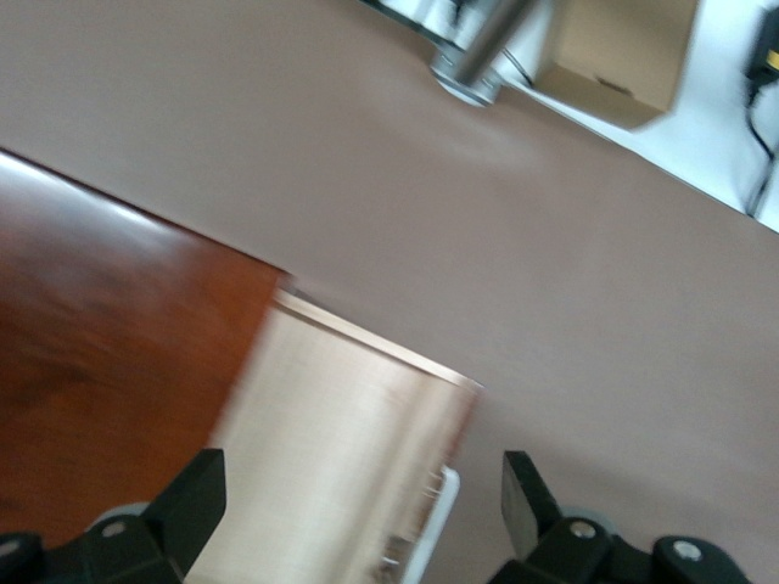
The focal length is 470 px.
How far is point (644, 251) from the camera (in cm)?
63.0
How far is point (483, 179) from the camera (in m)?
0.588
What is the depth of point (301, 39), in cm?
54.8
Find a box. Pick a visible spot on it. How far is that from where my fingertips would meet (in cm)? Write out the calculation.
Where the fingertips would meet: at (363, 475), depth ≈ 16.4 cm
Box: at (612, 57), depth ≈ 55.5 cm
Ahead = object depth − fingertip depth = 55.5 − 16.4 = 39.1 cm
Right of the fingertips ≈ 27.1 cm
Down from the fingertips ≈ -34.7 cm
Straight-line distance = √(ahead² + right² + down²) = √(39.1² + 27.1² + (-34.7)²) = 58.9 cm
